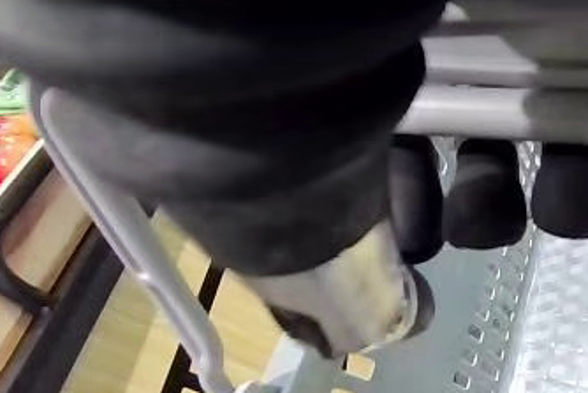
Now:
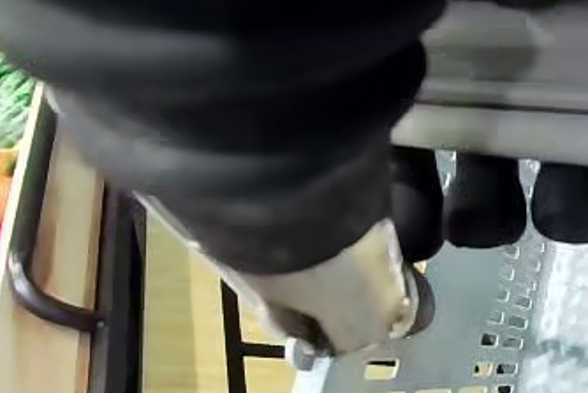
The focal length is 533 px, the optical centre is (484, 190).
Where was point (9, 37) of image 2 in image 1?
on the gripper
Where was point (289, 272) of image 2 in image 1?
on the gripper
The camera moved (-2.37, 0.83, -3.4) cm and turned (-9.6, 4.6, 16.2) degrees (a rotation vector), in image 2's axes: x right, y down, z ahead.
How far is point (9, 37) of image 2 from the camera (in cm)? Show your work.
Match in image 1: it moves with the camera, so can't triangulate
Estimated depth ~ 4.6 cm
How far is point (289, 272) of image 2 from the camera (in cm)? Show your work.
Match in image 1: it moves with the camera, so can't triangulate
Estimated depth ~ 7.3 cm
